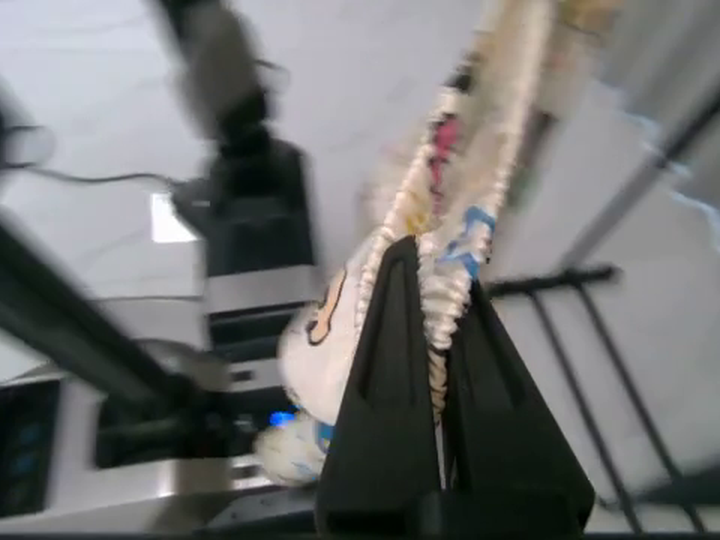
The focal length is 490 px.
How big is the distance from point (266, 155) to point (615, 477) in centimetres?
96.6

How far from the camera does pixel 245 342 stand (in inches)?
22.25

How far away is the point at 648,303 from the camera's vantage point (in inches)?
48.78

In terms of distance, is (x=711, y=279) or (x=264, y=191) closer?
(x=264, y=191)

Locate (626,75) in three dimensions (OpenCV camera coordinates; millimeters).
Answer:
(913, -666, 1602)

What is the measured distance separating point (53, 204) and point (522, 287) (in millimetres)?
1135

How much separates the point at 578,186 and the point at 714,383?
0.641m

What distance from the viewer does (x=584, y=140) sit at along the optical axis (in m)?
1.534

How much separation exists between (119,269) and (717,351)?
57.29 inches

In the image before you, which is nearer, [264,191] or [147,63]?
[264,191]

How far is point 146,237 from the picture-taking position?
1103 mm

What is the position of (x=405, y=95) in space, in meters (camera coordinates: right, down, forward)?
(0.149, -0.558, 1.537)

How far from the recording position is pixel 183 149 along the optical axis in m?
1.236

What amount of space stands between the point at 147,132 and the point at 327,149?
0.470 metres

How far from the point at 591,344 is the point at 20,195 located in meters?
1.408

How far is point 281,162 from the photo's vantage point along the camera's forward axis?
610mm

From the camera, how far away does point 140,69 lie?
4.536ft

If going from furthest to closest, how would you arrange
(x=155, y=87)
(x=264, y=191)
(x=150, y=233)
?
(x=155, y=87) → (x=150, y=233) → (x=264, y=191)

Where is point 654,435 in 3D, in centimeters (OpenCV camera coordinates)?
(66.8, 37.5, 105.4)

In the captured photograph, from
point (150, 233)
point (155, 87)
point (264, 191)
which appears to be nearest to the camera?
point (264, 191)

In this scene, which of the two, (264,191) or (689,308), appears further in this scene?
(689,308)

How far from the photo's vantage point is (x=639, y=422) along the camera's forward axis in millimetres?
1069

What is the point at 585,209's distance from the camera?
138.5 centimetres
